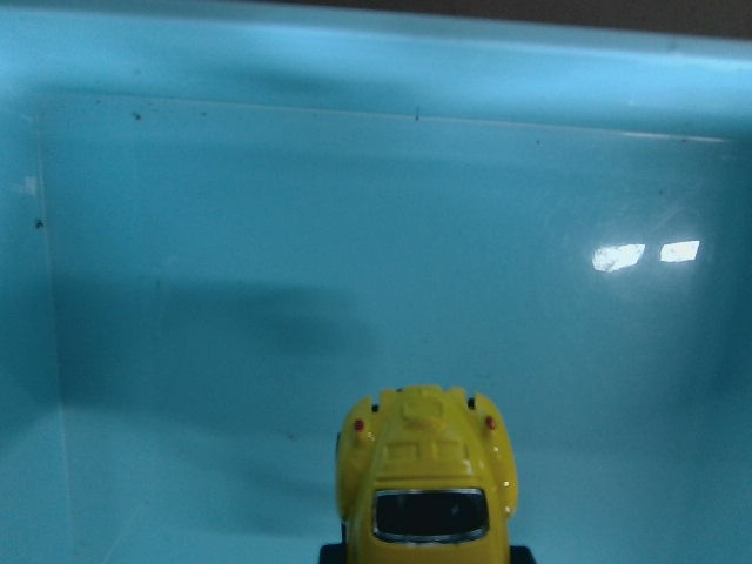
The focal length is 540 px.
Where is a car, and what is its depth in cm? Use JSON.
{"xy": [425, 477], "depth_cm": 12.1}
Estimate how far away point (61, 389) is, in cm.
21.6
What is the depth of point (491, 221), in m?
0.203
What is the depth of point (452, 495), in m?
0.118
